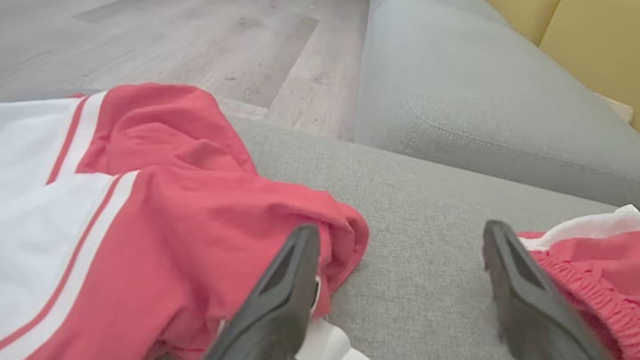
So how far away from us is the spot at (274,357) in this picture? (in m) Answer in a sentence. Looking through the camera, the spot at (274,357) is about 0.075 m away.
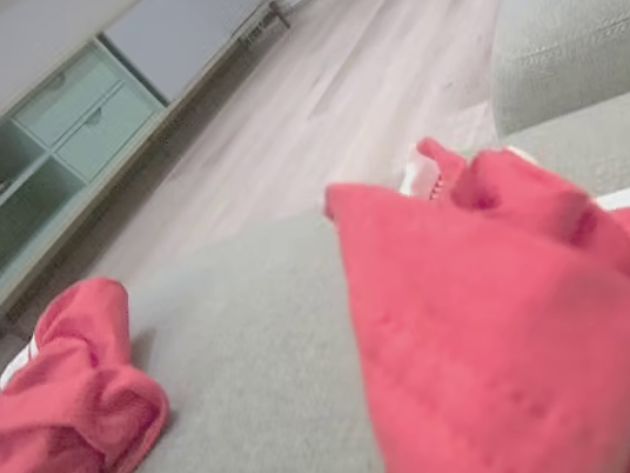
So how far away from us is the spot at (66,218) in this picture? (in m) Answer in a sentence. Looking through the camera, the spot at (66,218) is about 2.181 m away.
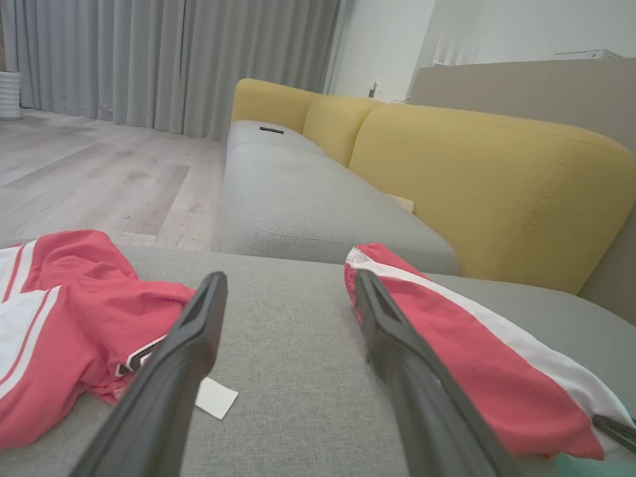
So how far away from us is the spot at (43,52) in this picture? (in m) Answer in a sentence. Looking through the camera, the spot at (43,52) is about 2.831 m away.
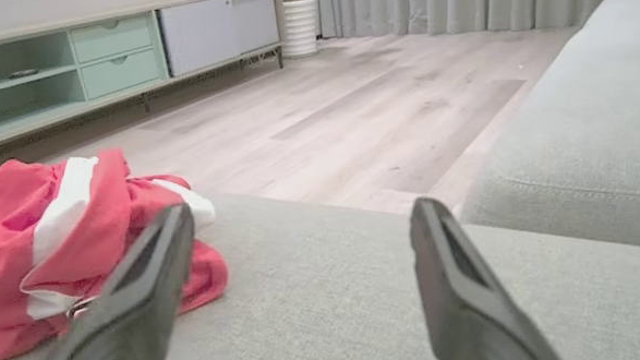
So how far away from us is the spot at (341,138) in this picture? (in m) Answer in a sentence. Looking through the camera, the spot at (341,138) is about 1.886 m away.
